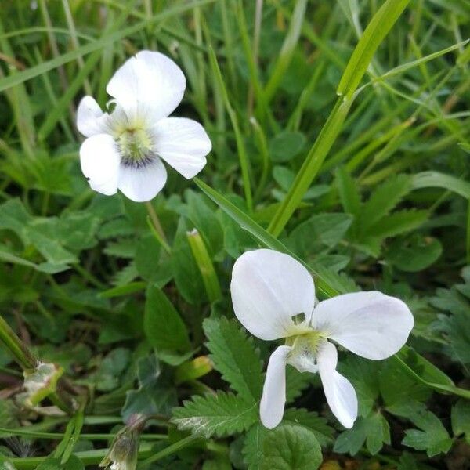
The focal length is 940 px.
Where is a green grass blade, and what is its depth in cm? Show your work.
Pixel: (236, 129)
Opposite edges: (211, 48), (251, 209)
Size in the image = sqrt((251 - 211)^2 + (209 - 48)^2) = 166 px
Physical size ≈ 3.3 cm
Distance = focal length * physical size / size in the image = 940 * 3.3 / 166 = 18.7 cm
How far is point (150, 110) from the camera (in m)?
0.168
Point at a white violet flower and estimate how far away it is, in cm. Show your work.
Pixel: (312, 327)
Opposite edges: (232, 282), (381, 359)
Size in the image = sqrt((381 - 232)^2 + (359 - 282)^2) = 168 px
Physical size ≈ 2.6 cm
Distance = focal length * physical size / size in the image = 940 * 2.6 / 168 = 14.5 cm
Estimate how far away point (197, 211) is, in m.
0.188
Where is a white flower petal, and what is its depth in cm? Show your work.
Pixel: (365, 323)
Opposite edges: (313, 314), (410, 330)
Size in the image = sqrt((410 - 313)^2 + (330 - 314)^2) = 98 px
Physical size ≈ 1.5 cm
Distance = focal length * physical size / size in the image = 940 * 1.5 / 98 = 14.4 cm
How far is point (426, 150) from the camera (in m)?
0.215
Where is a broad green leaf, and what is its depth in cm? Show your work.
Pixel: (258, 231)
Opposite edges: (194, 179), (337, 294)
Size in the image = sqrt((337 - 194)^2 + (294 - 179)^2) = 184 px
Physical size ≈ 3.2 cm
Distance = focal length * physical size / size in the image = 940 * 3.2 / 184 = 16.3 cm
